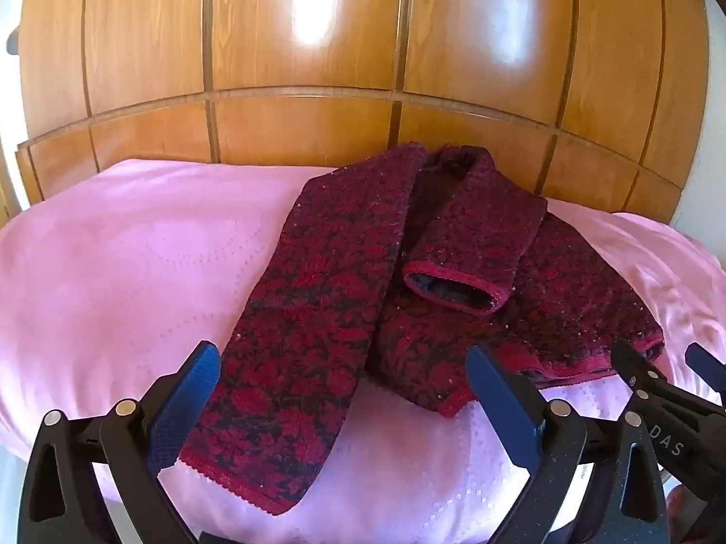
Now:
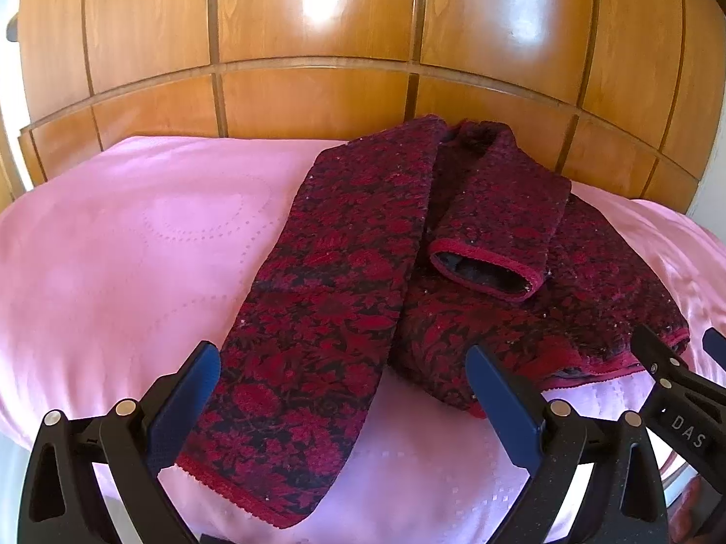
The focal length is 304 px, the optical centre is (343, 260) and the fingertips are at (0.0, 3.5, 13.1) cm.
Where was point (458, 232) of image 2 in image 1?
[429, 255]
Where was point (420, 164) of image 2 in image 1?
[398, 193]
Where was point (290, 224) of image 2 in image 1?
[280, 249]
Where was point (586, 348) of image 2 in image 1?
[549, 355]
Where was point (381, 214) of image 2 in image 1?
[360, 240]
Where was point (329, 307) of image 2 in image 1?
[314, 323]
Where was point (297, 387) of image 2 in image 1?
[287, 389]
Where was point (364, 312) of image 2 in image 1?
[343, 326]
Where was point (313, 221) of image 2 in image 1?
[300, 247]
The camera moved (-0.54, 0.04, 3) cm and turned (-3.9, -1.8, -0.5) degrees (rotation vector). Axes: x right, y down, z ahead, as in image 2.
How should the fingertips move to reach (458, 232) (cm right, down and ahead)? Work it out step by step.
In image 1: (429, 255)
Lens distortion: too large to triangulate
Depth: about 21.5 cm
Right of the camera: about 8.6 cm
Down from the camera: about -2.0 cm
From the fingertips = (right, down, depth) - fingertips = (8.6, -2.0, 21.5) - (0.0, 3.5, 13.1) = (8.6, -5.5, 8.4) cm
Between the fingers? no
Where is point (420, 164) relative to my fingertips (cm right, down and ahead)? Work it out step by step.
In image 1: (398, 193)
Lens distortion: too large to triangulate
Depth: about 27.5 cm
Right of the camera: about 7.4 cm
Down from the camera: about -9.2 cm
From the fingertips = (right, down, depth) - fingertips = (7.4, -9.2, 27.5) - (0.0, 3.5, 13.1) = (7.4, -12.7, 14.4) cm
Between the fingers? no
